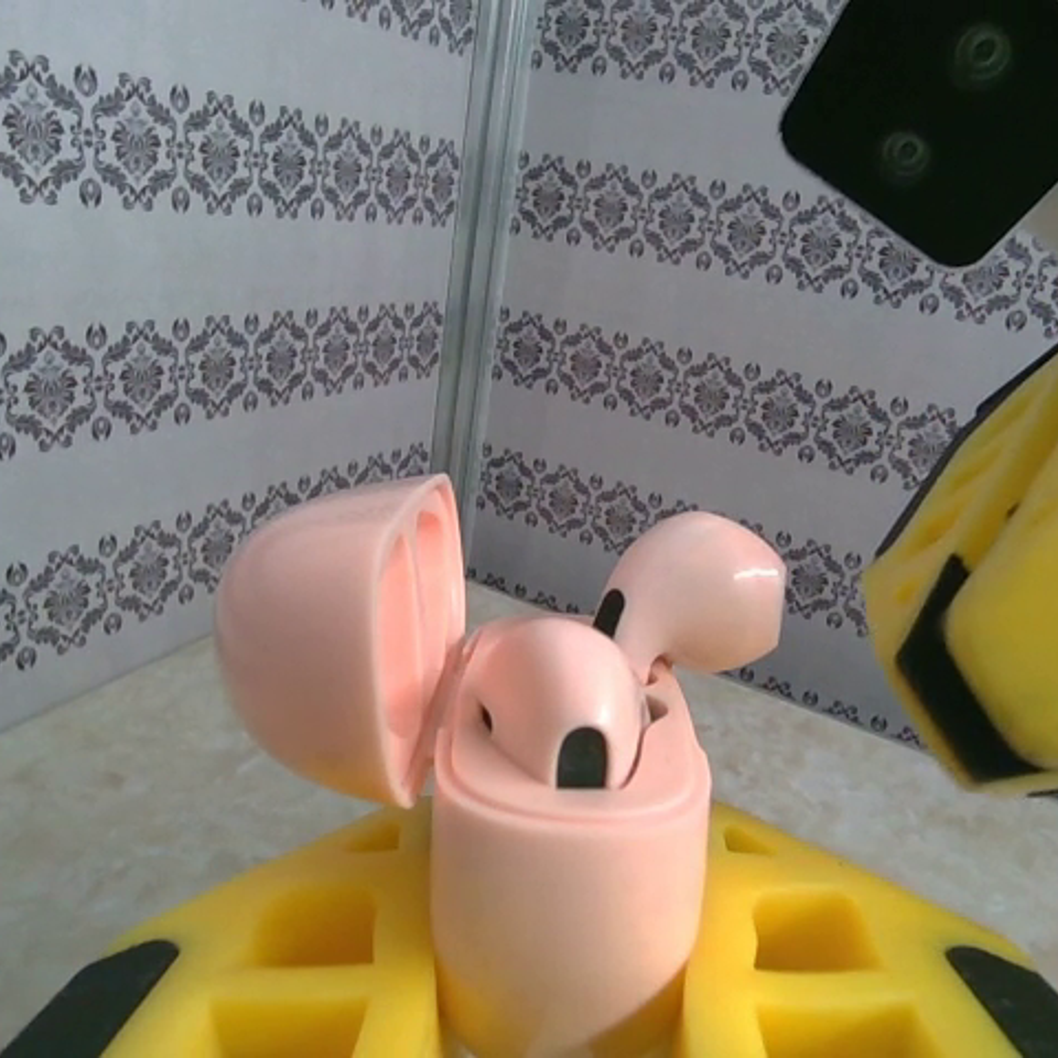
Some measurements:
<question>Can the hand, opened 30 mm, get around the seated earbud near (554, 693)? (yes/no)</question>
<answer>Yes.</answer>
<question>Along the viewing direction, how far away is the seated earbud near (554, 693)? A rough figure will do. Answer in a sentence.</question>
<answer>From the lens, the seated earbud near (554, 693) is about 60 mm away.</answer>
